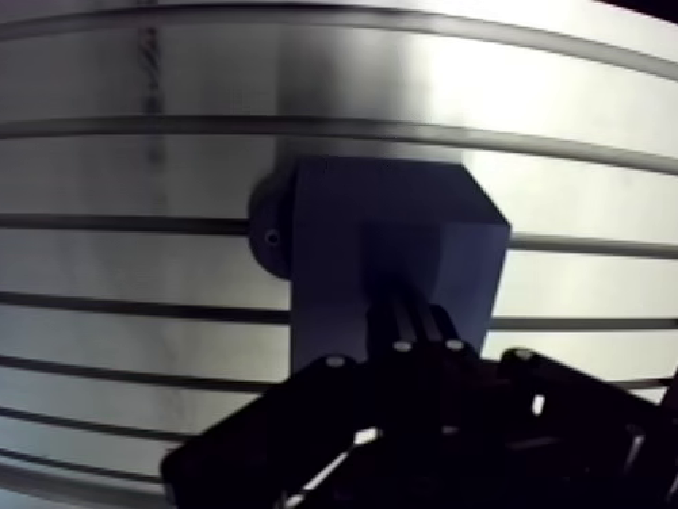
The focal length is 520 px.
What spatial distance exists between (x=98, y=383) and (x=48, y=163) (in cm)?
14.1

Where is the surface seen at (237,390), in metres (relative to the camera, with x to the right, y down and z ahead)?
(-0.059, 0.080, 0.293)

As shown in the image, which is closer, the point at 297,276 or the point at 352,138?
the point at 297,276

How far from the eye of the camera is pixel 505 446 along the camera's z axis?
0.093 metres

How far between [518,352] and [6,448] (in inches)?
14.81

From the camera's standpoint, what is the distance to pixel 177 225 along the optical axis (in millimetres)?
248

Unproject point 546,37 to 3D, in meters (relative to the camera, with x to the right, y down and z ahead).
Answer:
(0.097, -0.100, 0.212)

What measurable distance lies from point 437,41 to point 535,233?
10.8 centimetres

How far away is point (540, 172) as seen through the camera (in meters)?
0.235

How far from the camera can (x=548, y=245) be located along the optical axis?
0.849 ft

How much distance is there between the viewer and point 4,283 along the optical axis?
25.4 cm

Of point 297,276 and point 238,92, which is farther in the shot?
point 238,92

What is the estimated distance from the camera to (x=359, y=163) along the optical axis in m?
0.220

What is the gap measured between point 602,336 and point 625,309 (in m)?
0.022

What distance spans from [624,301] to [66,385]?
0.345 metres

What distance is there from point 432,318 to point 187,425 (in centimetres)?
21.2

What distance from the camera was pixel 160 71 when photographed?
0.208 meters

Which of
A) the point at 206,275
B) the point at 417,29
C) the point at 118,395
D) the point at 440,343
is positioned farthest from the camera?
the point at 118,395

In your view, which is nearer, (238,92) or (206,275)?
(238,92)

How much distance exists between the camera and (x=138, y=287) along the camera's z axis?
258 millimetres

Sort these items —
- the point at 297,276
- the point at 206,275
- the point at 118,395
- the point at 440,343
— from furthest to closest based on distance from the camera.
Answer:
the point at 118,395, the point at 206,275, the point at 297,276, the point at 440,343

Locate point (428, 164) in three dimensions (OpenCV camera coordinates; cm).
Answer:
(4.0, -4.0, 22.5)

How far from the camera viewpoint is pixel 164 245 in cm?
24.7
